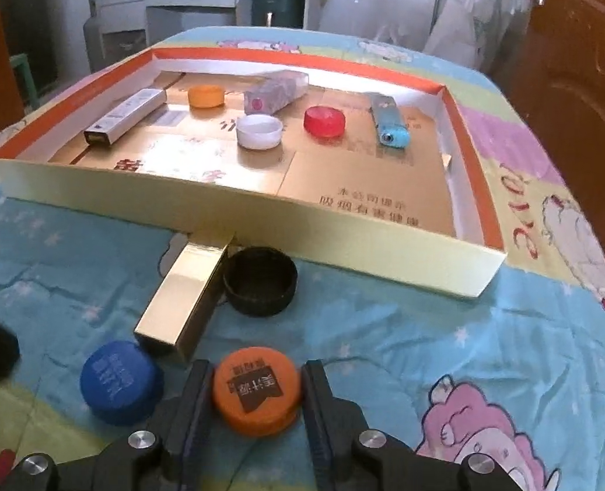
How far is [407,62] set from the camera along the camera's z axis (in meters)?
0.47

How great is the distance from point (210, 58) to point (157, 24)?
171.7 centimetres

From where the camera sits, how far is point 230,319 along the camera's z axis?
138mm

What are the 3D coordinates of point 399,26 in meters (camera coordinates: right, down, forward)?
(0.561, -1.201, 1.666)

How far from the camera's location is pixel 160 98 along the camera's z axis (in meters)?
0.27

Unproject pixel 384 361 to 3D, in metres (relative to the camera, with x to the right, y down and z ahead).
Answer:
(0.032, 0.044, 0.132)

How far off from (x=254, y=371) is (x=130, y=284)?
7.3 cm

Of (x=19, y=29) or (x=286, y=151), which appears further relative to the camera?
(x=19, y=29)

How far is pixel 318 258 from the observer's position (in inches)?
6.39

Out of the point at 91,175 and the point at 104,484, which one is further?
the point at 91,175

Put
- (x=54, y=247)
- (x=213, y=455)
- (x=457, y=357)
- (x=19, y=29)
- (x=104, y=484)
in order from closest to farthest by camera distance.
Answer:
(x=104, y=484), (x=213, y=455), (x=457, y=357), (x=54, y=247), (x=19, y=29)

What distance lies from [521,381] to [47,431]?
0.20 metres

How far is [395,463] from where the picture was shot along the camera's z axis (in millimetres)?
68

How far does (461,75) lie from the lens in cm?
47.9

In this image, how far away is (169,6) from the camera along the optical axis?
4.846 feet

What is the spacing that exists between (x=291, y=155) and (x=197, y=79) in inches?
6.96

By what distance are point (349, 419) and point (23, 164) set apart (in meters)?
0.21

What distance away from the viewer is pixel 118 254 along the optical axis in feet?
0.52

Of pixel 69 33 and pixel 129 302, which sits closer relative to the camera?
pixel 129 302

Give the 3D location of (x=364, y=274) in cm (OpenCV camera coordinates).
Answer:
(2.8, 1.3, 16.1)

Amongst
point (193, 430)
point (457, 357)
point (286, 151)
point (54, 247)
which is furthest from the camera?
point (286, 151)

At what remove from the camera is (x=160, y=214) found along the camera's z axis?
0.542 ft

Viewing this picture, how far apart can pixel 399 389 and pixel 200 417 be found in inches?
2.98
